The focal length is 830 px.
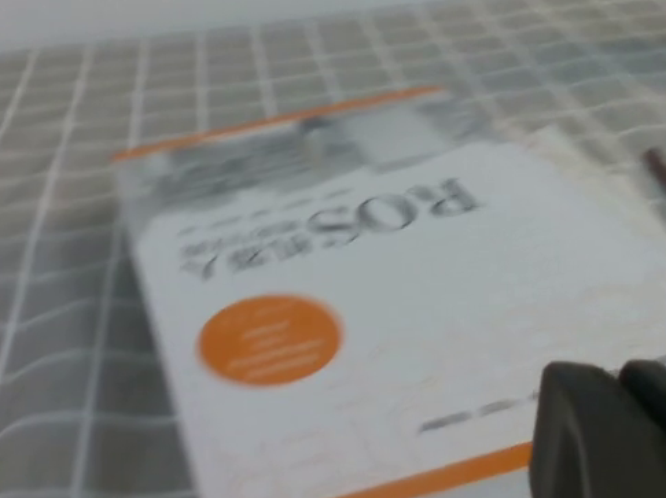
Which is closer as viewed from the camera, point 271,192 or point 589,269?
point 589,269

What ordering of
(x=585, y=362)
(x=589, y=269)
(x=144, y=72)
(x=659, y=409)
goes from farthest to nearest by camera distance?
(x=144, y=72) → (x=589, y=269) → (x=585, y=362) → (x=659, y=409)

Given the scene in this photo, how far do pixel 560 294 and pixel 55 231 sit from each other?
28.8 cm

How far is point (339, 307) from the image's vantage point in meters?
0.30

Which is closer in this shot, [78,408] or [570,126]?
[78,408]

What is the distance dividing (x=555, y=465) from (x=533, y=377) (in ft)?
0.53

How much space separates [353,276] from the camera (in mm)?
312

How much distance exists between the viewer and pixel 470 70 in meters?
0.60

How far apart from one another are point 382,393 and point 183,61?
46.7cm

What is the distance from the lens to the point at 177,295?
0.31 m

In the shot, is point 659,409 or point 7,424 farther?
point 7,424

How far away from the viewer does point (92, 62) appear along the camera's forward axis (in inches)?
26.71

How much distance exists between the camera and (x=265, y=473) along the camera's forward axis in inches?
9.40

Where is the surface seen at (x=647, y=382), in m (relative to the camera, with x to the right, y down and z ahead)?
(0.039, 0.017, 0.107)

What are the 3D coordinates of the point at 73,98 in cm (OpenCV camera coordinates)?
(-19.6, -11.4, 62.0)

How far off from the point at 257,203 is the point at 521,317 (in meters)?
0.13

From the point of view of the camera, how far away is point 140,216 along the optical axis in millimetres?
365

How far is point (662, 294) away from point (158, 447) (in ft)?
0.62

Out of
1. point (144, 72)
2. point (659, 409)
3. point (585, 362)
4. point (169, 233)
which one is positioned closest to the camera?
point (659, 409)

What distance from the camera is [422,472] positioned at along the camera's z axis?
0.777 ft

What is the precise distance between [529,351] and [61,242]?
0.915 ft

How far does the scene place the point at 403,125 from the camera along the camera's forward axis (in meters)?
0.41

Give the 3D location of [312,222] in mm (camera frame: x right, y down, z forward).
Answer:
(-9, -11, 345)
